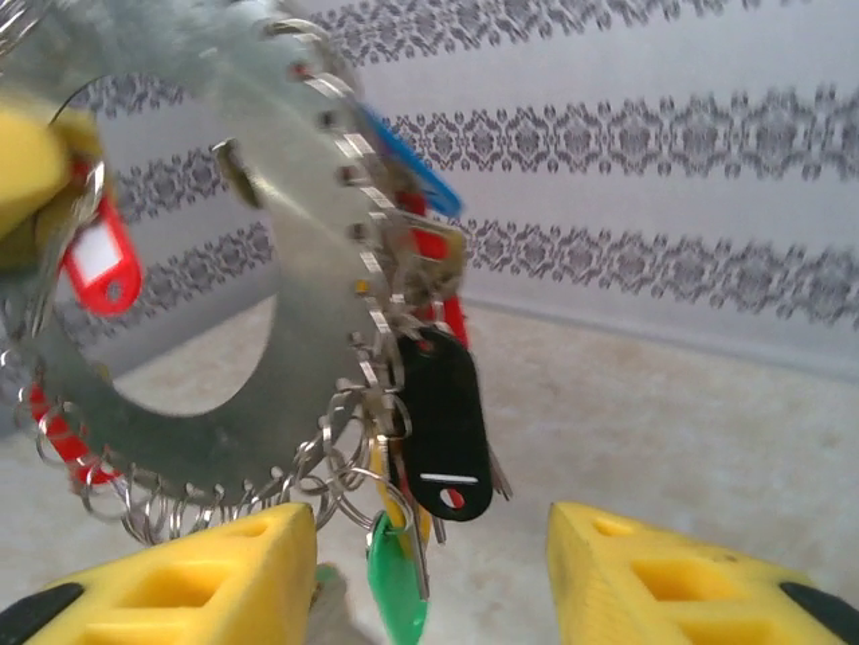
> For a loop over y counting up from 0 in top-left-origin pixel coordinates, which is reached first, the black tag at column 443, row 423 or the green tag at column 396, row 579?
The black tag.
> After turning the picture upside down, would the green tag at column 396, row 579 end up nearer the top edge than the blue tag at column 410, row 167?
Yes.
